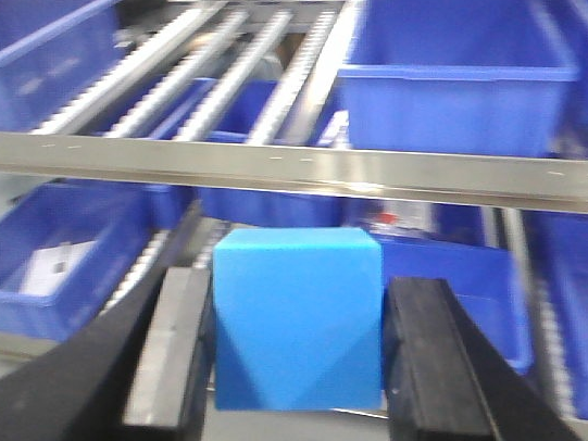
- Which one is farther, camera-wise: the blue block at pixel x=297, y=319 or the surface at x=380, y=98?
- The surface at x=380, y=98
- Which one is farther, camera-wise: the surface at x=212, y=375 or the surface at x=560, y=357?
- The surface at x=560, y=357
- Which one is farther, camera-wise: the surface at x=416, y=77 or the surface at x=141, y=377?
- The surface at x=416, y=77
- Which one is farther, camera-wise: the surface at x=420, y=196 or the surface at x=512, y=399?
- The surface at x=420, y=196
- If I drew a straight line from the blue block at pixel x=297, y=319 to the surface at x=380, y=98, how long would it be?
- 818mm
